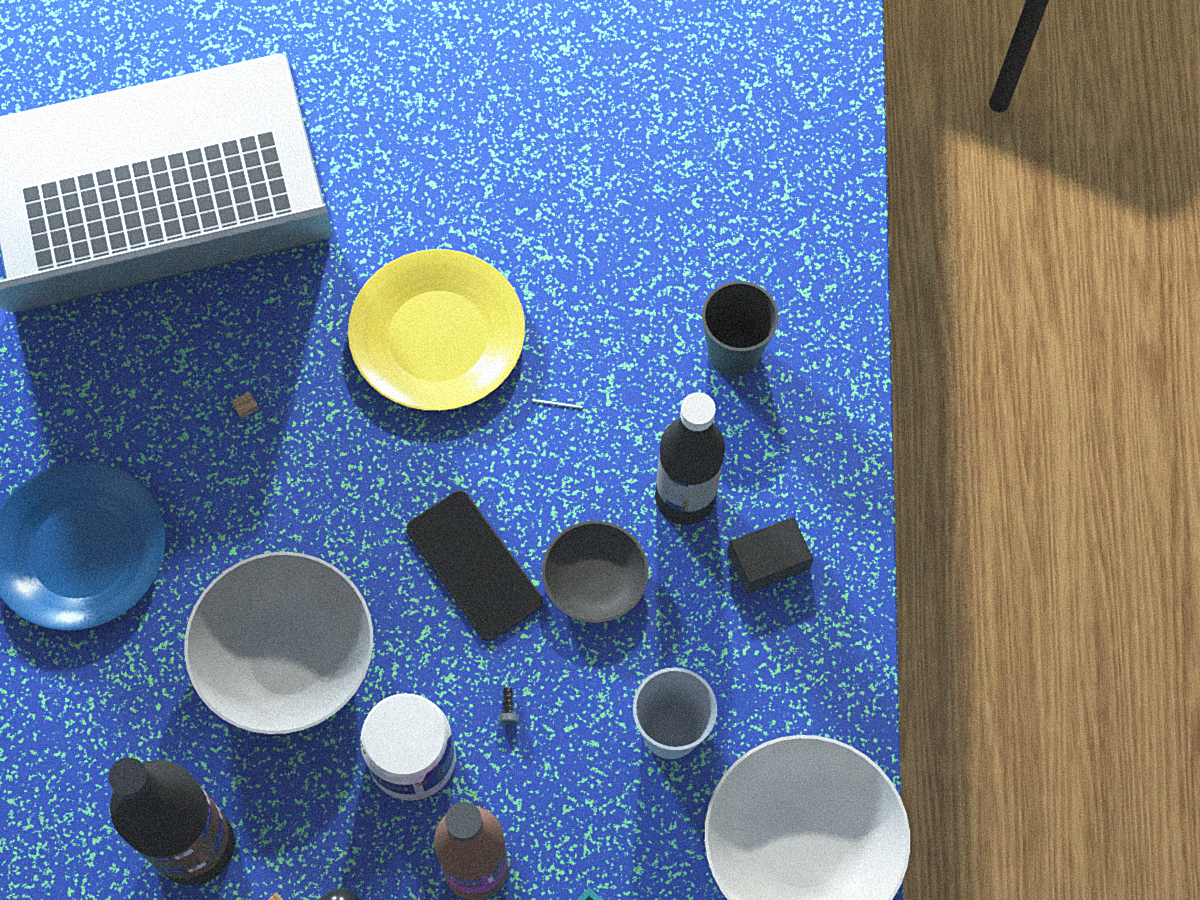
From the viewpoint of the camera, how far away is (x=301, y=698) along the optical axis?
6.428 ft

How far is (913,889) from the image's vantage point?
2.514m

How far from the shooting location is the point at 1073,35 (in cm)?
294.6

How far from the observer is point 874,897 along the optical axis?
187.1 centimetres

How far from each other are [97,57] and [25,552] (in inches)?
21.96

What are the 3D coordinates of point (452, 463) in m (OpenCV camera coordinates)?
(-0.146, 0.013, 2.052)

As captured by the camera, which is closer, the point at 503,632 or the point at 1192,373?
the point at 503,632

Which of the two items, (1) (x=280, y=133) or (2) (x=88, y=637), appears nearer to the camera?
(2) (x=88, y=637)

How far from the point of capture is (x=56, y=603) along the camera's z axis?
1.987 metres

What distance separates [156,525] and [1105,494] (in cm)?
129.1

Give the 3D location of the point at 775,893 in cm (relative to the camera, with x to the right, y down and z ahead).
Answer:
(16.1, 40.6, 189.8)

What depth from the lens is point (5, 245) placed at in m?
2.118

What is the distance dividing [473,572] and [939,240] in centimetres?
109.0

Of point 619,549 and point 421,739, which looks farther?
point 619,549

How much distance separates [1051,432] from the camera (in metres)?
2.729

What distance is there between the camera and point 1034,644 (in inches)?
103.37

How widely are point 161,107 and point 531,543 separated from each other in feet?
2.030
